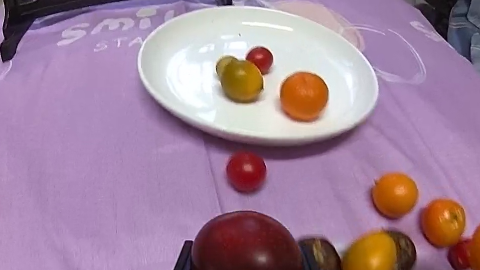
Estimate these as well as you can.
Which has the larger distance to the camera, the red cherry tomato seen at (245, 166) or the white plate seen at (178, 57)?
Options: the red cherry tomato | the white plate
the white plate
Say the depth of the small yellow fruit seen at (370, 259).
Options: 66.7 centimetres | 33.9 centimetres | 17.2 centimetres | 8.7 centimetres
17.2 centimetres
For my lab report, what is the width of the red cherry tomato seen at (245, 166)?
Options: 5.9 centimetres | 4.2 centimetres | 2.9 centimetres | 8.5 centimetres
2.9 centimetres
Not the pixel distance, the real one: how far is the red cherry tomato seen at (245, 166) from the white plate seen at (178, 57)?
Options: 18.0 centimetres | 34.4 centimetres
18.0 centimetres
